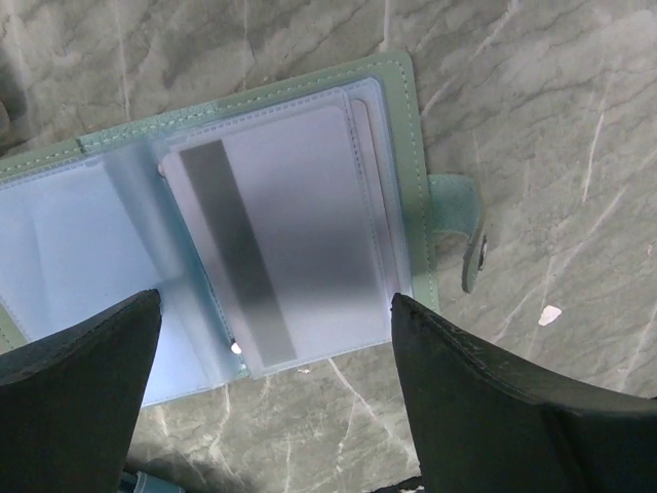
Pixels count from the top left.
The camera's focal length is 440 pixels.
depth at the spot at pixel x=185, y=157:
12.6 cm
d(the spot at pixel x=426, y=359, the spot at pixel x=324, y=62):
8.9 cm
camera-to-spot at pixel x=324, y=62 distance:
13.1 cm
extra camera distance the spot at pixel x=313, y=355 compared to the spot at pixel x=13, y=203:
4.3 cm
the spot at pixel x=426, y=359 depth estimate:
11.1 cm
